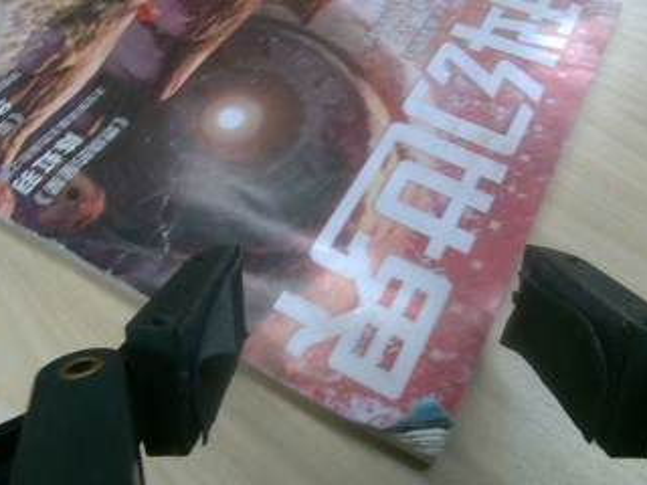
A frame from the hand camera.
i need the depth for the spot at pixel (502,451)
0.109 m.
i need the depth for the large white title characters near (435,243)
0.131 m.
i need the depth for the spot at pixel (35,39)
0.177 m.
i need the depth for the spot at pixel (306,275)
0.129 m.
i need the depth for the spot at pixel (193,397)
0.067 m.
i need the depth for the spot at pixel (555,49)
0.163 m.
